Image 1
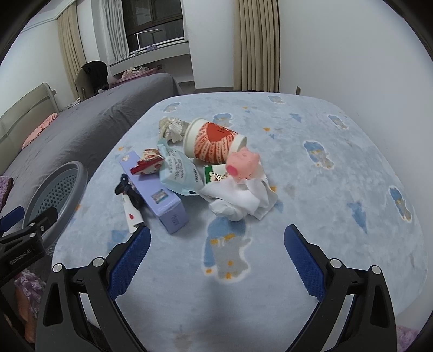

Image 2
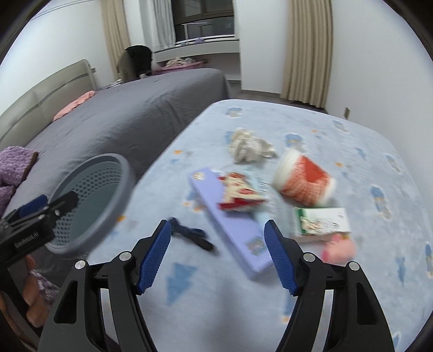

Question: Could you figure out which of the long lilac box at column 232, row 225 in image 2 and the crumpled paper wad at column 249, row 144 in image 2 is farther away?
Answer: The crumpled paper wad.

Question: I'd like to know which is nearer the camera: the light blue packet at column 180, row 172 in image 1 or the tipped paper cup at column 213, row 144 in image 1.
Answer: The light blue packet.

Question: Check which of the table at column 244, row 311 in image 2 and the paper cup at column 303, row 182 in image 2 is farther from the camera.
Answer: The paper cup.

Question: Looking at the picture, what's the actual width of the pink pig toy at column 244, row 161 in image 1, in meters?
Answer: 0.04 m.

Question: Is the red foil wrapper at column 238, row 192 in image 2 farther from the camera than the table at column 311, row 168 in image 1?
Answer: No.

